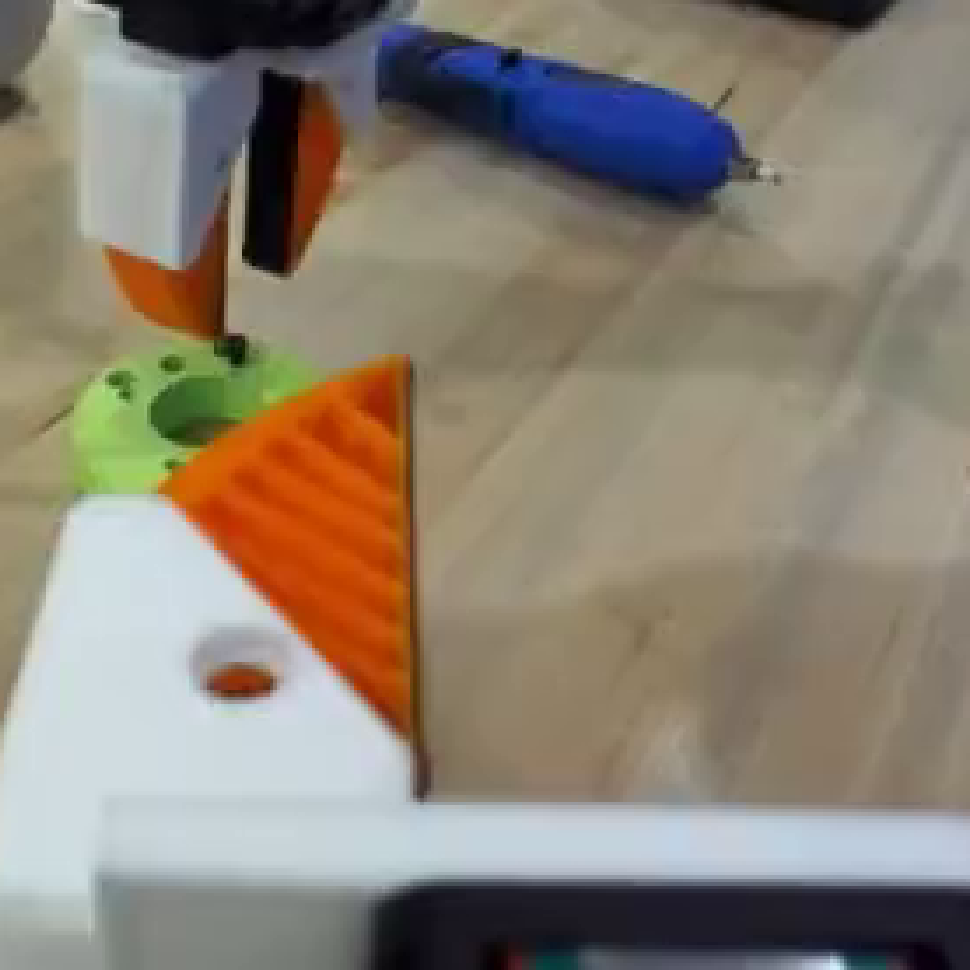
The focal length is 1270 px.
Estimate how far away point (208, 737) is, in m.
0.125
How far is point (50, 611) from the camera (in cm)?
13.9
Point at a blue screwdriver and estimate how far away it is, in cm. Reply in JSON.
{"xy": [600, 124], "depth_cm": 57.6}
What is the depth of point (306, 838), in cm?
10.2
